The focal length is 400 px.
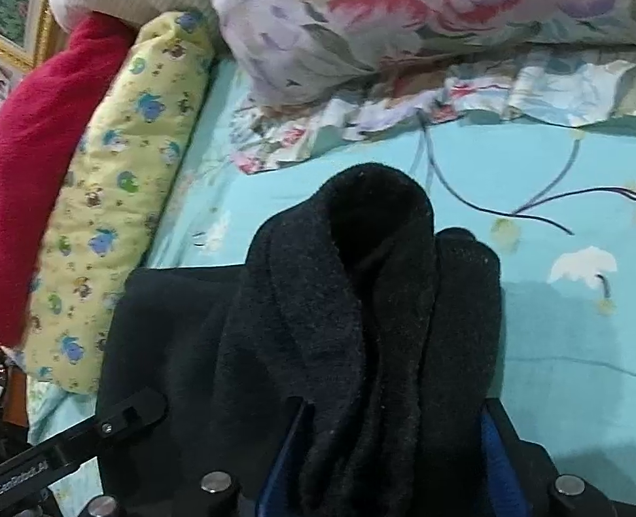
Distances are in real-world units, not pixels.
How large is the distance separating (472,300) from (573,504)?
0.250 feet

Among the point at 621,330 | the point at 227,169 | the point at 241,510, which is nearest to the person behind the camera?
the point at 241,510

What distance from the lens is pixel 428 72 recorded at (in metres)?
0.241

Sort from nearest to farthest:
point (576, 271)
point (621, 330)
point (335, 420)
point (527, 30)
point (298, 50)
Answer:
point (335, 420)
point (621, 330)
point (576, 271)
point (527, 30)
point (298, 50)

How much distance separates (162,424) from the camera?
8.30 inches

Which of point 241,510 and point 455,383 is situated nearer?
point 241,510

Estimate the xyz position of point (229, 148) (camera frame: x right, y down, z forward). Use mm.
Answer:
(-99, -121, 423)

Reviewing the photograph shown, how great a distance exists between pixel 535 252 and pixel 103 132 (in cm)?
50.6

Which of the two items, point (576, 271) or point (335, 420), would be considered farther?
point (576, 271)

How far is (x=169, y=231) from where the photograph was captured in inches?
18.65

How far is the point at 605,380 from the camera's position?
0.122 m

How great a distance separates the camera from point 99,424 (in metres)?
0.185

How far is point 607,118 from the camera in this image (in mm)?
150

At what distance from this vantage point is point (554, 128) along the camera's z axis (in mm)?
176

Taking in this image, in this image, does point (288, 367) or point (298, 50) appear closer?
point (288, 367)

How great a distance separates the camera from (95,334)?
18.30 inches

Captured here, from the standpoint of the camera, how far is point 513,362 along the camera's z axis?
0.152m

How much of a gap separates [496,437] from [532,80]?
0.189 m

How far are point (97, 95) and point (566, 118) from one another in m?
0.577

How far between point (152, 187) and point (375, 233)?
440 mm

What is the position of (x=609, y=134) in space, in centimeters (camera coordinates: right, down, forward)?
(13.9, -6.6, 15.3)

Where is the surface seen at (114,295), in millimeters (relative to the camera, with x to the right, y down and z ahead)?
(-266, 40, 475)

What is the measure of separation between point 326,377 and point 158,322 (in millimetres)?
158
